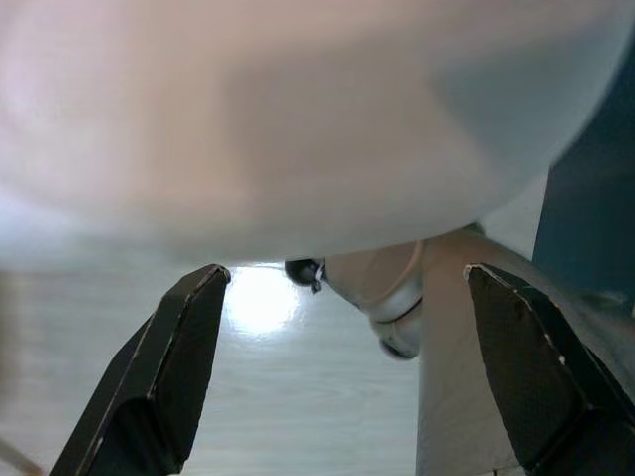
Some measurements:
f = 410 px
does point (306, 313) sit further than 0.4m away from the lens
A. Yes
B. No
A. Yes
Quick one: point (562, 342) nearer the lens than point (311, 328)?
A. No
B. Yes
B. Yes
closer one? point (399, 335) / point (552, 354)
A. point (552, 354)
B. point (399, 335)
A. point (552, 354)
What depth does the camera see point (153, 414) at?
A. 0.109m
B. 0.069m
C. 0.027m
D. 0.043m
B. 0.069m
